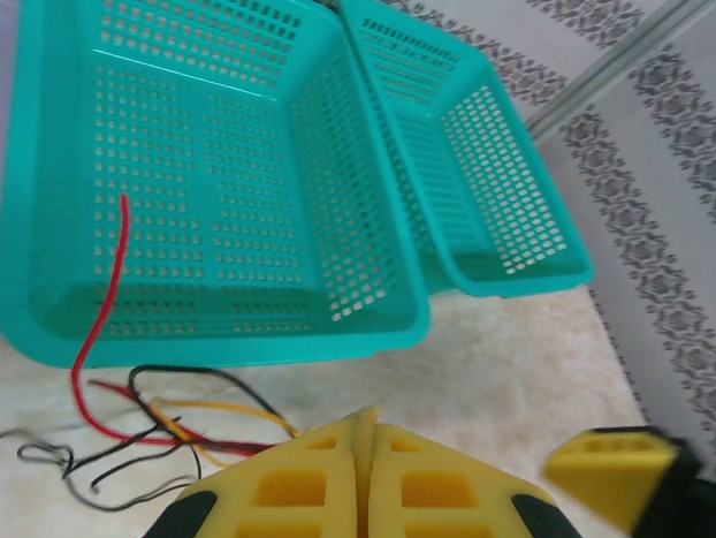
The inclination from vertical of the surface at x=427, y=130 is 88 degrees.
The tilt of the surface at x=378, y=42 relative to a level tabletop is 76 degrees.
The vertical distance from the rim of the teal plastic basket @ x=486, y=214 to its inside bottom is 10.9 centimeters.
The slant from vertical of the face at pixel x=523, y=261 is 13 degrees.
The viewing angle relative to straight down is 42 degrees.
